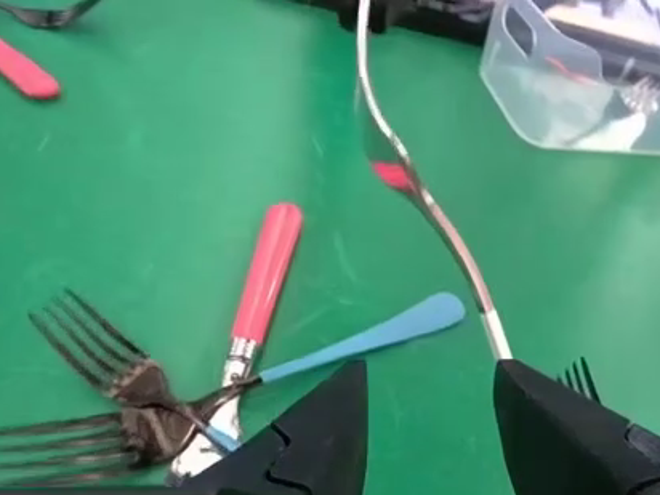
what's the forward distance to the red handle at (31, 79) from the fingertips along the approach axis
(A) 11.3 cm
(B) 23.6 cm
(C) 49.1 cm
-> B
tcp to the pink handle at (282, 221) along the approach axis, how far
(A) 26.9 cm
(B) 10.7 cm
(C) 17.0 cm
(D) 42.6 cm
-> C
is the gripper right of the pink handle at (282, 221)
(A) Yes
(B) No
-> A
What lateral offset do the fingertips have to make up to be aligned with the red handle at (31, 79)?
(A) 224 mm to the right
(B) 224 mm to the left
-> B
